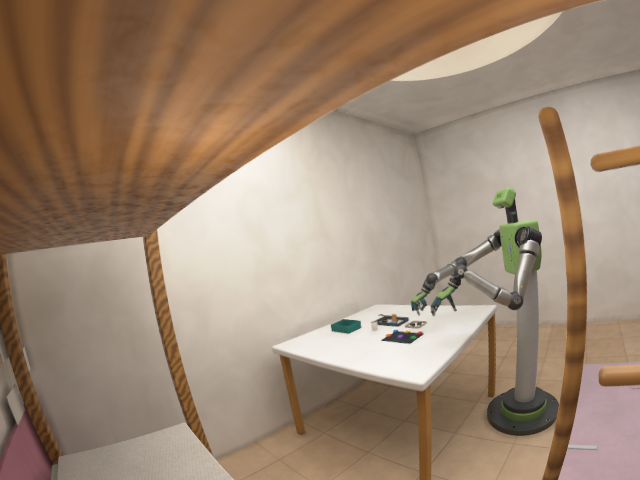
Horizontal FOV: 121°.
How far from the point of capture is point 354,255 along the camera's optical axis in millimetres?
2810

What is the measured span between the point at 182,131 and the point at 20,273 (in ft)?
5.463

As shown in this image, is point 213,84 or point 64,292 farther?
point 64,292

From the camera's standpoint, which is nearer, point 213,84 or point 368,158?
point 213,84

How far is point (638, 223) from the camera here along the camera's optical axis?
1.919 m

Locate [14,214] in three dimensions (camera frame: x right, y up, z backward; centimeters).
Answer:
(-63.9, 5.3, -39.9)

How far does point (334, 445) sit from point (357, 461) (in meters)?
0.254

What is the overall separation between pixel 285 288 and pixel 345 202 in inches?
40.87

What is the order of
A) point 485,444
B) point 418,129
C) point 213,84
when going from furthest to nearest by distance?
point 418,129 > point 485,444 > point 213,84

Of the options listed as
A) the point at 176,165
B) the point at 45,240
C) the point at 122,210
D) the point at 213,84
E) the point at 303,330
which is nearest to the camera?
the point at 213,84

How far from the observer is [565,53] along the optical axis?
167.4cm

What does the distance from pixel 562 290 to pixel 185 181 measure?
3.797 m

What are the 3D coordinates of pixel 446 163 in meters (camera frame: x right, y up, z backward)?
(1.663, 1.006, -3.652)

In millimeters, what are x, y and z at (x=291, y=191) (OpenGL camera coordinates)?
(-229, 389, -2397)

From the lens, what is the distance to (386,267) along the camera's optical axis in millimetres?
3129

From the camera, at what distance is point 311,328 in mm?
2371

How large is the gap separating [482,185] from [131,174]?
376.4 centimetres

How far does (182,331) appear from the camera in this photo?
1.688m

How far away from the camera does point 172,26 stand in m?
0.149

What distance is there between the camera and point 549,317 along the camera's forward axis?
9.176 ft

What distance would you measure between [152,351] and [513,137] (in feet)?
13.280

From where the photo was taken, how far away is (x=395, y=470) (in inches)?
54.26

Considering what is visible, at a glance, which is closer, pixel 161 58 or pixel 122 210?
pixel 161 58
